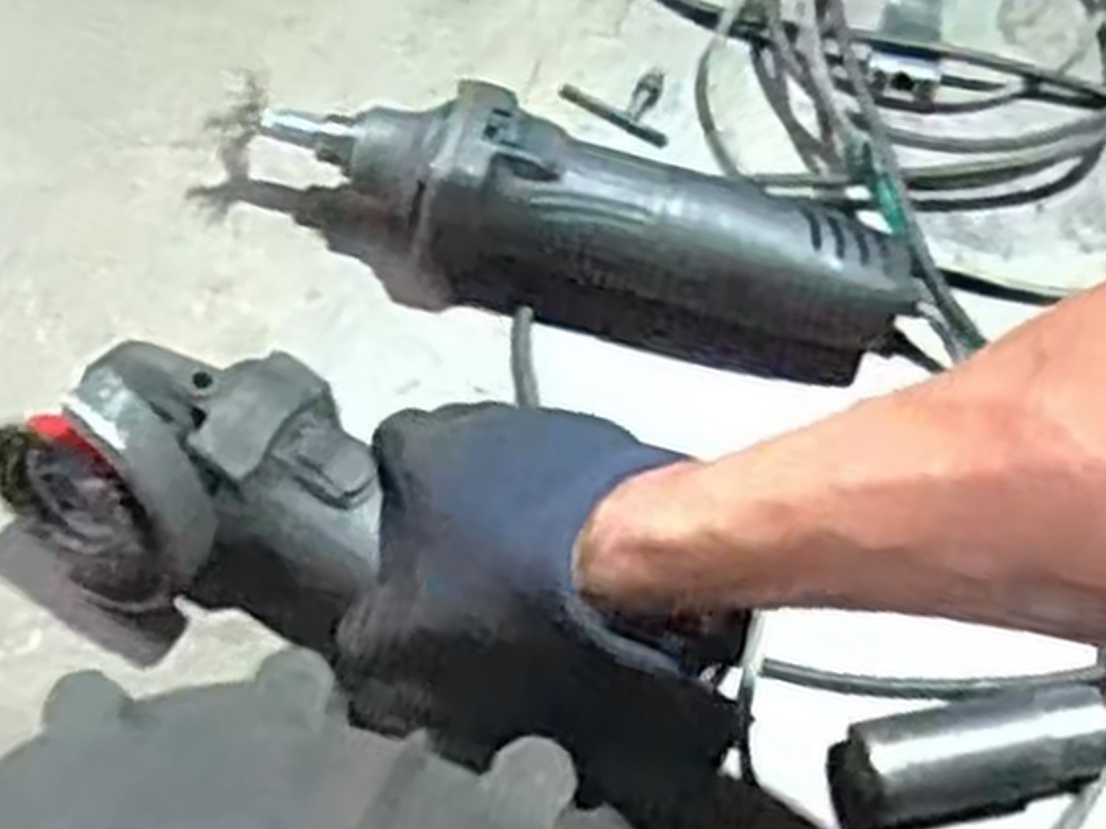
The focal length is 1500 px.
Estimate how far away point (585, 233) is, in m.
0.593
